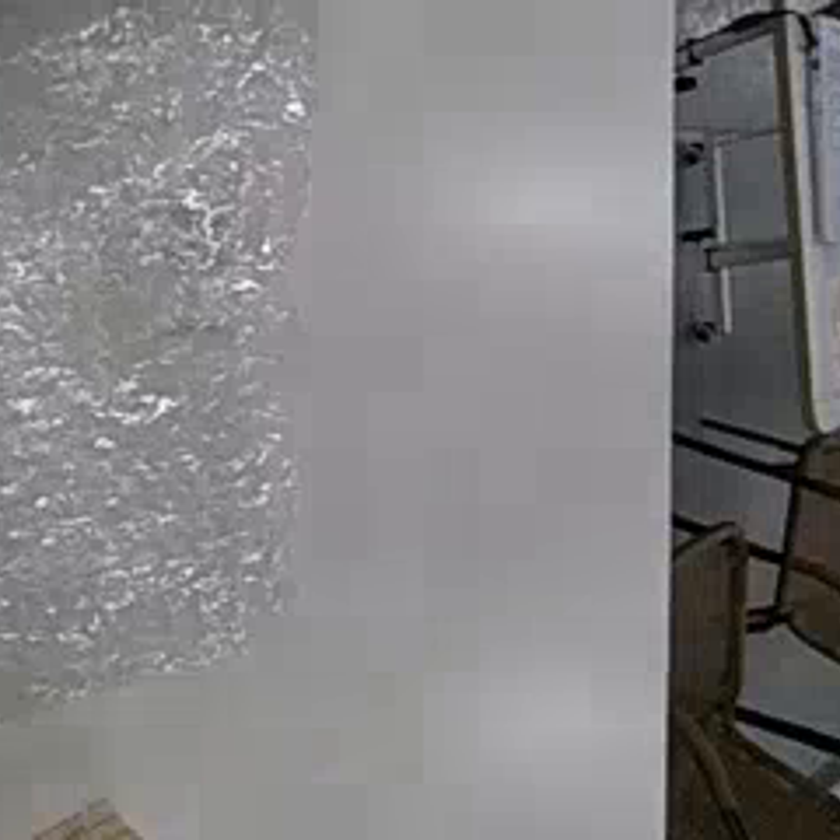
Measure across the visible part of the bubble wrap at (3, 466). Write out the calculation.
Physical size ≈ 18.4 cm
Opposite edges: (2, 714), (7, 56)
Apparent size = sqrt((7 - 2)^2 + (714 - 56)^2) = 658 px
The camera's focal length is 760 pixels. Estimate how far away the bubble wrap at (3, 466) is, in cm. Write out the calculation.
Distance from the camera = focal length * physical size / apparent size = 760 * 18.4 / 658 = 21.3 cm
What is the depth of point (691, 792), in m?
1.235
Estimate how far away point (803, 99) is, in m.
0.798
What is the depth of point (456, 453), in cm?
34.2
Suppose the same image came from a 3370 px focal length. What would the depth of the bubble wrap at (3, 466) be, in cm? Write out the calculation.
Distance from the camera = focal length * physical size / apparent size = 3370 * 18.4 / 658 = 94.2 cm
